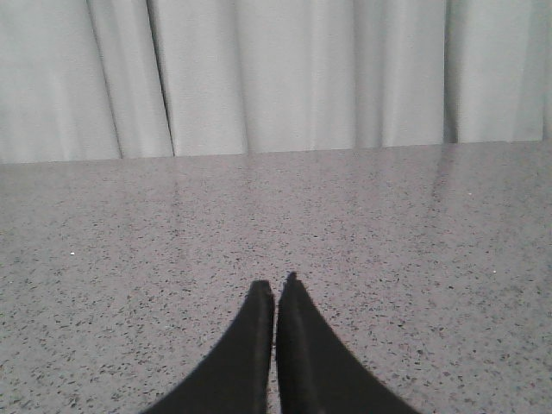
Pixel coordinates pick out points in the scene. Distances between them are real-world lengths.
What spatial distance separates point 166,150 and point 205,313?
370 mm

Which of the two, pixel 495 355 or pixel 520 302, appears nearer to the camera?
pixel 495 355

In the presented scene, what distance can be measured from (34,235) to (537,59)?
655mm

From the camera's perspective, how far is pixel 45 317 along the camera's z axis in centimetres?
27.3

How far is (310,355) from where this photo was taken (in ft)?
0.255

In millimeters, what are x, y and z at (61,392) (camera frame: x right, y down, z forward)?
(-108, 102, 216)

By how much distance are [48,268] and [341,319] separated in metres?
0.225

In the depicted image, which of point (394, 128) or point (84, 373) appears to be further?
point (394, 128)

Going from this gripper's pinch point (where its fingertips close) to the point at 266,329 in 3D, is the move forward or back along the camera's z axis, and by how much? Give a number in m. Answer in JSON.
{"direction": "back", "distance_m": 0.029}

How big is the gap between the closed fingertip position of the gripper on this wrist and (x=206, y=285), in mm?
196

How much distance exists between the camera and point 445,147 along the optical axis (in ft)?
2.042

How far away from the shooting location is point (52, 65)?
0.539 metres

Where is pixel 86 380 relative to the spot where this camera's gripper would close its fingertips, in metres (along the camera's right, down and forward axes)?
(-0.098, 0.066, 0.107)

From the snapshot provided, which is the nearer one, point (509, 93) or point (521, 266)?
point (521, 266)

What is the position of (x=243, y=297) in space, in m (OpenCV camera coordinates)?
(-0.022, 0.073, 0.287)

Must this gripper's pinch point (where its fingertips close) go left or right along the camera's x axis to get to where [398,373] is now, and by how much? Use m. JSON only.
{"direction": "right", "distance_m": 0.064}

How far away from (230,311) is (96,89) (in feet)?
1.346

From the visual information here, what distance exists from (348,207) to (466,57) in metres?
0.328

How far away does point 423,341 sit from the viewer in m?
0.245

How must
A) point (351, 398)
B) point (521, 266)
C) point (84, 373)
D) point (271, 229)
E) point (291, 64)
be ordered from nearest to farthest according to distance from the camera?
point (351, 398) → point (84, 373) → point (521, 266) → point (271, 229) → point (291, 64)

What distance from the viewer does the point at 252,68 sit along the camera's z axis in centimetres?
59.5

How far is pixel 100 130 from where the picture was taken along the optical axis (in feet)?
1.898

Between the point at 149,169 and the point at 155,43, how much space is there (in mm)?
164

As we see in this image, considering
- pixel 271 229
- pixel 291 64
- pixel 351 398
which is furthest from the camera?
pixel 291 64

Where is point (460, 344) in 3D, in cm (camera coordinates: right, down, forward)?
(10.4, 8.7, 24.2)

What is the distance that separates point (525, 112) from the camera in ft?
2.043

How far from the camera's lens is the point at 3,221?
41.5 cm
